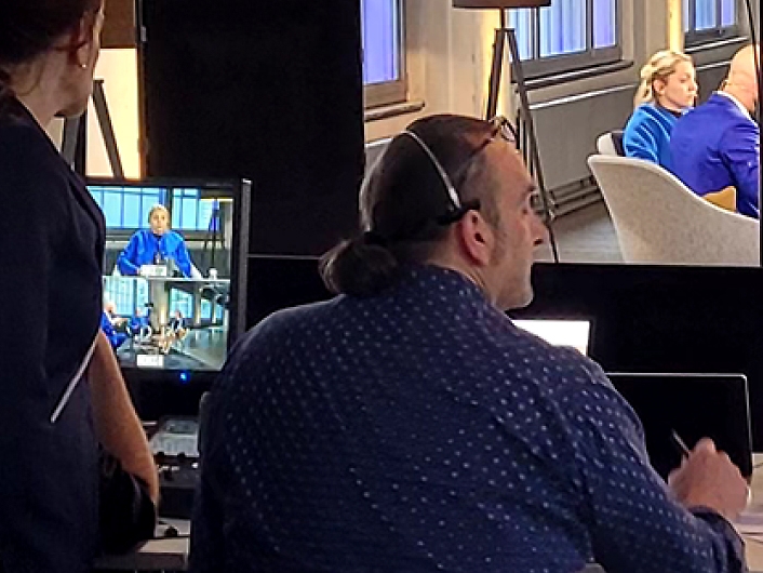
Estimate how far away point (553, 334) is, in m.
4.96
